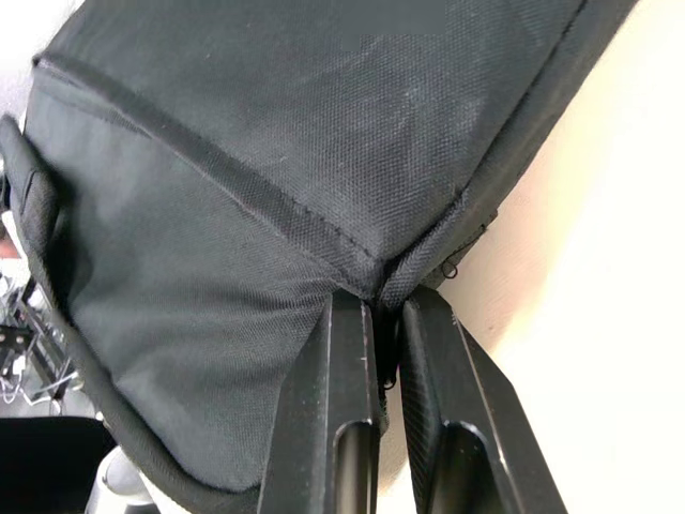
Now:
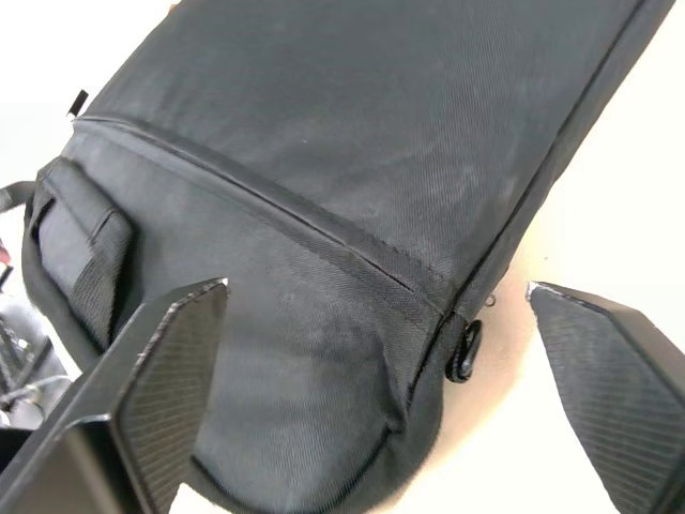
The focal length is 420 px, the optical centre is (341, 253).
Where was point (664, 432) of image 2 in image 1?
on the gripper
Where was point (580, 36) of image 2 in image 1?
out of view
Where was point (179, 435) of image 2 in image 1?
on the gripper
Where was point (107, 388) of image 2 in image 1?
on the gripper
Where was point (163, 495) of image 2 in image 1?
on the gripper
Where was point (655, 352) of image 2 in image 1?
on the gripper
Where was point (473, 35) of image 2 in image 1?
out of view
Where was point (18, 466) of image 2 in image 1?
on the gripper
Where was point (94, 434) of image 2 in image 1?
on the gripper
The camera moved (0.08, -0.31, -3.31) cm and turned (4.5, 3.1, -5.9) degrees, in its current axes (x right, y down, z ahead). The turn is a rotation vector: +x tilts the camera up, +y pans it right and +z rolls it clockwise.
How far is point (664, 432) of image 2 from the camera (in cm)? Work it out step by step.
In image 1: it moves with the camera, so can't triangulate
Depth by eye ≈ 6.1 cm
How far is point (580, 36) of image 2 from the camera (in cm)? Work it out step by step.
In image 1: out of view, so can't triangulate
Depth by eye ≈ 13.9 cm
